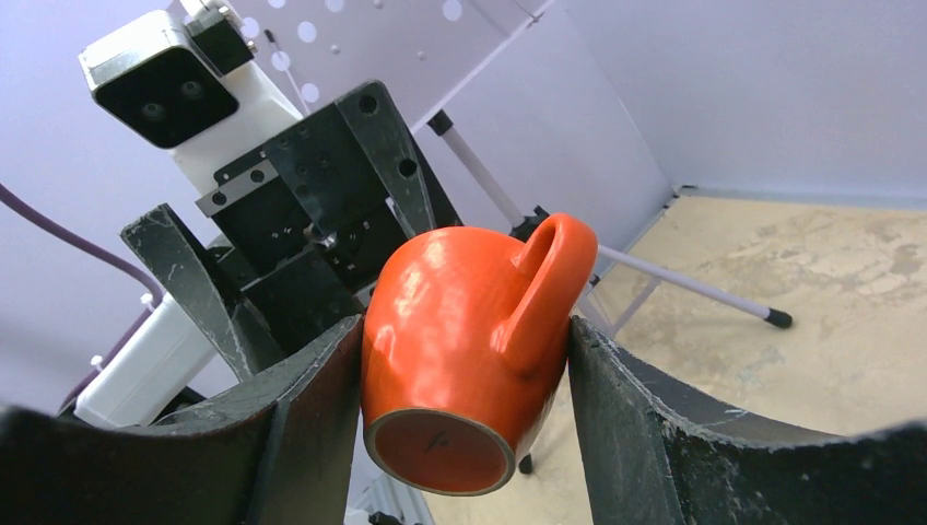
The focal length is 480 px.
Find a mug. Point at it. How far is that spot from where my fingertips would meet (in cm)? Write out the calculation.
Where the fingertips would meet: pixel (466, 353), depth ≈ 14.8 cm
Mug: pixel (478, 290), depth ≈ 12.0 cm
Ahead = object depth - fingertip depth = 12.0 - 14.8 = -2.8 cm
Right of the fingertips ≈ 0.3 cm
Down from the fingertips ≈ -2.1 cm
Straight-line distance = sqrt(ahead^2 + right^2 + down^2) = sqrt((-2.8)^2 + 0.3^2 + (-2.1)^2) = 3.5 cm
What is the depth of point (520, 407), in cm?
11.3
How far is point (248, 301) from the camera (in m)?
0.214
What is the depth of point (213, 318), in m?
0.191
